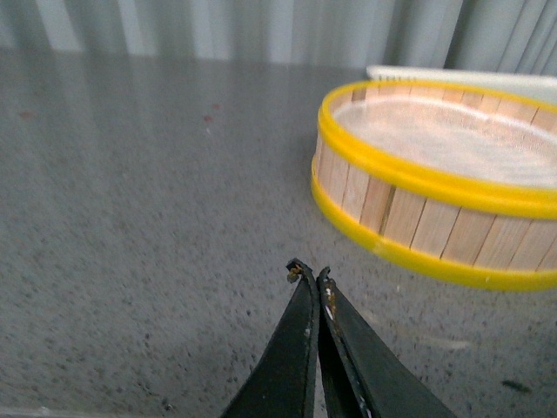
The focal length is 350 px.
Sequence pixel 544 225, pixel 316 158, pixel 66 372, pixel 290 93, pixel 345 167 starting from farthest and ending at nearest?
pixel 290 93 → pixel 316 158 → pixel 345 167 → pixel 544 225 → pixel 66 372

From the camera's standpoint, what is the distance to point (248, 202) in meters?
0.270

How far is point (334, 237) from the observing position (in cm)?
24.0

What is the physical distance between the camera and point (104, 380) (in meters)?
0.150

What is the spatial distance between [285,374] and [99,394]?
12.1cm

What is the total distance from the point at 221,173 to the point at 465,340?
21.9 centimetres

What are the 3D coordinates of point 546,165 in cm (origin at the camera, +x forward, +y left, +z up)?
(28.7, -22.4, 4.0)

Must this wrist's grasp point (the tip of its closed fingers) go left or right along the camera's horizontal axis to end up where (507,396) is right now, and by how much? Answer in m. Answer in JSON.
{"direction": "right", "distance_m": 0.093}

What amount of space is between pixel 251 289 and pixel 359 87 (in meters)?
0.225

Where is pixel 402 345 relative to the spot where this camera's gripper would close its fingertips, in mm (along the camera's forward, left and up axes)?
(70, -53, -44)

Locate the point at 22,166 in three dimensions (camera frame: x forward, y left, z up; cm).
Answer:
(29.9, 22.3, 4.1)

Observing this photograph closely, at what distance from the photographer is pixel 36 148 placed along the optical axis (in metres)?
0.331

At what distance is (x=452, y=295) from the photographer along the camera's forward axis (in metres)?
0.200

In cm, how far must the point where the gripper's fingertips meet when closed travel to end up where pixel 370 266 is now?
12.6

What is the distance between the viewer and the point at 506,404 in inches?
5.88

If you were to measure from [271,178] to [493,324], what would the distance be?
0.625 feet

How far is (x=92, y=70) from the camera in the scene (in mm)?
592

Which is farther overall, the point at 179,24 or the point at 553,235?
the point at 179,24

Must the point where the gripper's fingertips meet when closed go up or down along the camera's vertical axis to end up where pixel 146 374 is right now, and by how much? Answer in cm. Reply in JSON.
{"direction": "down", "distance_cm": 5.0}

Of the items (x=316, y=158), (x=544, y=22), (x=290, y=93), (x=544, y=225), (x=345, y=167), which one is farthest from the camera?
(x=544, y=22)

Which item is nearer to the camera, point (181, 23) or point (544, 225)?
point (544, 225)

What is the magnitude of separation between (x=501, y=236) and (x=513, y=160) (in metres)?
0.147

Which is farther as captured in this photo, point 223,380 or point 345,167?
point 345,167

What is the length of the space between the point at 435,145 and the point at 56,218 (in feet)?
1.019

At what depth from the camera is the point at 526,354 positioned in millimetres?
170

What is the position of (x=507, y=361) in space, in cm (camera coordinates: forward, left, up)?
(16.7, -11.1, -7.1)

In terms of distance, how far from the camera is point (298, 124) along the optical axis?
0.418 m
